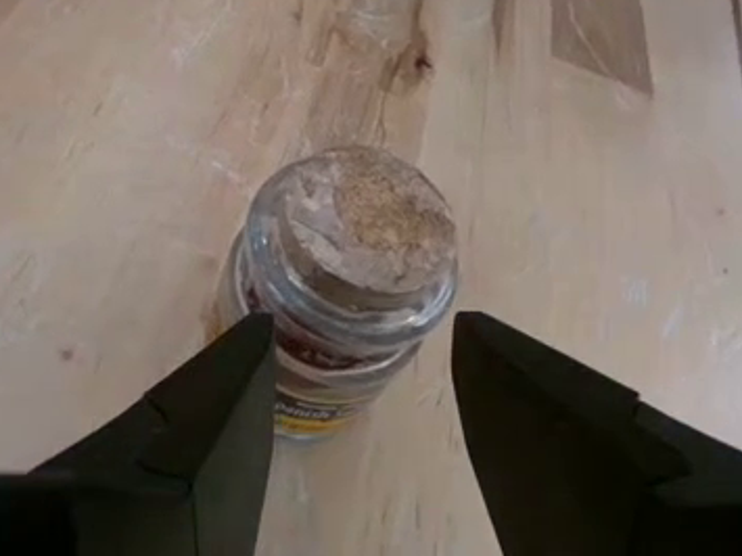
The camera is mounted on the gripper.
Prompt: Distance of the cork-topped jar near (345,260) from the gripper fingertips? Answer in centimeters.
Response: 1.4

